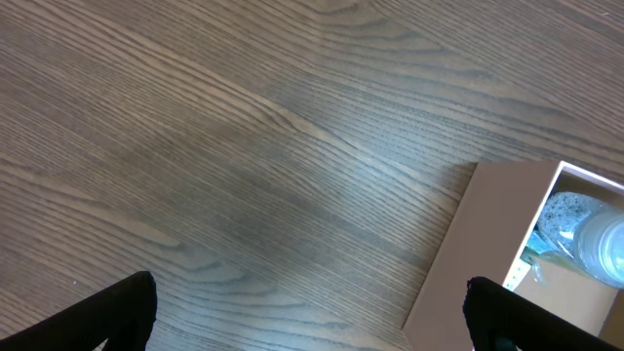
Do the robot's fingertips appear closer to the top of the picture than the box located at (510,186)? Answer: No.
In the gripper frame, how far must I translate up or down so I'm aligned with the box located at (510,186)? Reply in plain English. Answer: You'd move 44 mm down.
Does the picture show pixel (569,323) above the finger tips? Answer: No.
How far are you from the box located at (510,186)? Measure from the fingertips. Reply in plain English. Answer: About 220 mm.
